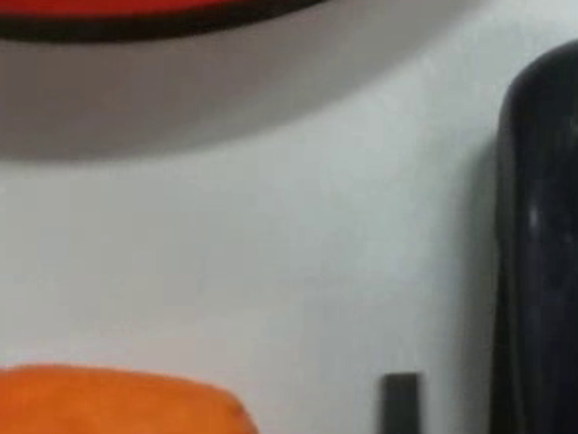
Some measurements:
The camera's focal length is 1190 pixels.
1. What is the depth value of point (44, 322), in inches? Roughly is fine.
10 inches
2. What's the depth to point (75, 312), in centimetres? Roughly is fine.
25 centimetres
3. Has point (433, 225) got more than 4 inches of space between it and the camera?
yes
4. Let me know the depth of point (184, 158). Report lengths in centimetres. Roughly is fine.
25 centimetres
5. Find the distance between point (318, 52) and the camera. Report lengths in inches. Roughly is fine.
10 inches
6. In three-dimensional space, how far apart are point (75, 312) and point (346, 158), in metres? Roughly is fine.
0.06 metres
